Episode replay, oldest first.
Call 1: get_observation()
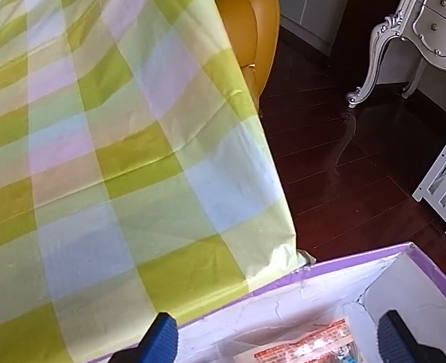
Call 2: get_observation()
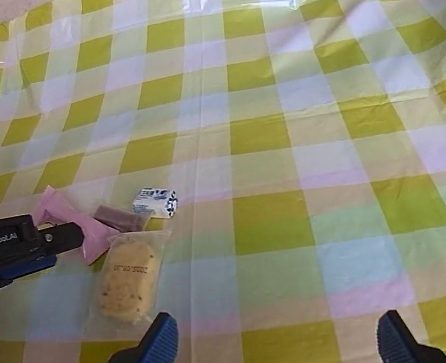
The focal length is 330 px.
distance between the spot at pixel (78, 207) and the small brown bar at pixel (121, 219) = 6.8 centimeters.
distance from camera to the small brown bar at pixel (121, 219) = 25.9 centimeters.
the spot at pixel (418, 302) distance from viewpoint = 17.3 centimeters.
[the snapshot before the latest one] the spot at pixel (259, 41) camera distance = 99.4 centimeters.
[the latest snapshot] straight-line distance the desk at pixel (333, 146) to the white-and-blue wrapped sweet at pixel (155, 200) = 16.3 centimeters.
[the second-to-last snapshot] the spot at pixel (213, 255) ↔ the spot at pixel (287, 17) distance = 214.1 centimeters.
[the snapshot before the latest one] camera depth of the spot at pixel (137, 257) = 19.3 centimeters.
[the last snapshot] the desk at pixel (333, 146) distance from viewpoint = 29.1 centimeters.
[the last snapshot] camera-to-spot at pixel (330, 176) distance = 26.7 centimeters.
